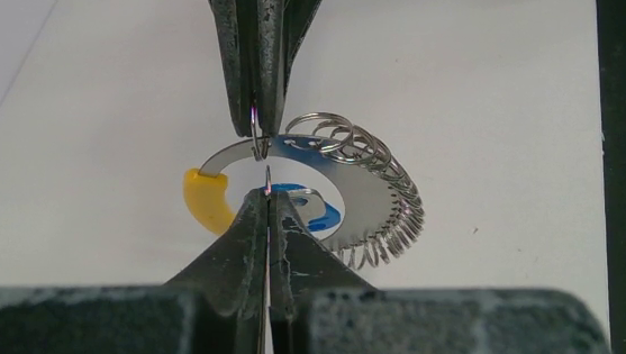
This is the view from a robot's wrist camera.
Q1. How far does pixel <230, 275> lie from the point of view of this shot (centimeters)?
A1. 8.4 cm

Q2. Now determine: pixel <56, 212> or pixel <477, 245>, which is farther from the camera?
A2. Pixel <56, 212>

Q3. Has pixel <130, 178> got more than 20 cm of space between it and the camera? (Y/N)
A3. Y

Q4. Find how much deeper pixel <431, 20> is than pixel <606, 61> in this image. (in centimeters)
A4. 6.1 cm

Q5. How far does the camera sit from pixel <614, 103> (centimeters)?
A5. 32.2 cm

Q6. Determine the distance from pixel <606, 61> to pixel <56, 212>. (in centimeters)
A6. 50.3 cm

